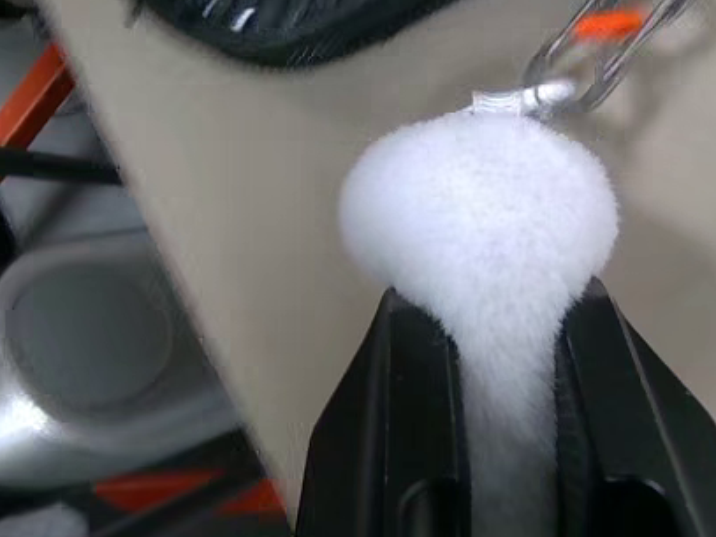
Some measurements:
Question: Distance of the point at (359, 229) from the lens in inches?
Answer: 3.4

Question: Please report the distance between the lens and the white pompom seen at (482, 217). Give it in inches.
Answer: 3.0

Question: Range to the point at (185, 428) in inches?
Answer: 12.7

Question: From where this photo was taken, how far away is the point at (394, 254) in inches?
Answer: 3.2

